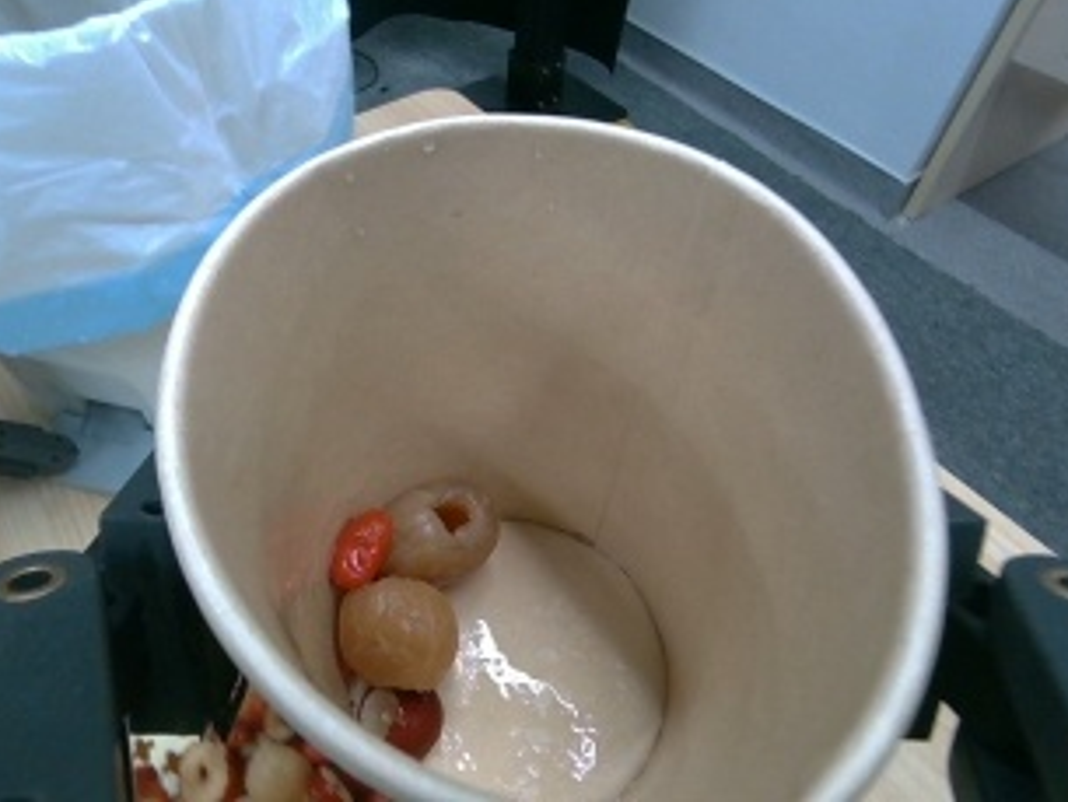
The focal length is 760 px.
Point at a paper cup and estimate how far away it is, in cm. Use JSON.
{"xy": [569, 471], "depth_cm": 15.5}
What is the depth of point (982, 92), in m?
1.236
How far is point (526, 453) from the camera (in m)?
0.157
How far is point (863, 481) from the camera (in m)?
0.076
